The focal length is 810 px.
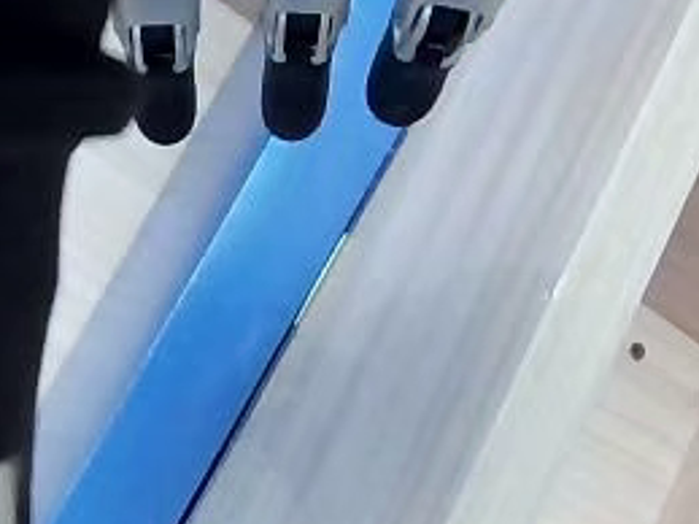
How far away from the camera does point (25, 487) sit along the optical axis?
0.249 feet

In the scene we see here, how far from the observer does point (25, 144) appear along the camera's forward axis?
0.057m

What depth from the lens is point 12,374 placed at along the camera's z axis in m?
0.069

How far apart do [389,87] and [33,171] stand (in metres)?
0.118

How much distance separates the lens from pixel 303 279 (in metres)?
0.286

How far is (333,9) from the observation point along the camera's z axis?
0.497ft

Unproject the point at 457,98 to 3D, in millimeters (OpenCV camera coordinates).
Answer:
(32, -51, 275)

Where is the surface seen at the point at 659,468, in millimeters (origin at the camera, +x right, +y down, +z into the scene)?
(190, 131, 560)

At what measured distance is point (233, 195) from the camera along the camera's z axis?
0.926 feet

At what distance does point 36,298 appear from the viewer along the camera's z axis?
0.070 meters

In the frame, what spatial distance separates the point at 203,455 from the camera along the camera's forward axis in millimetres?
268

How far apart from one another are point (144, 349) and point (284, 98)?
0.424 feet

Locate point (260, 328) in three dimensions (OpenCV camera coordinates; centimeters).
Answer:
(-3.0, 2.3, 27.8)

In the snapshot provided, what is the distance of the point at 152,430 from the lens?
26.0cm
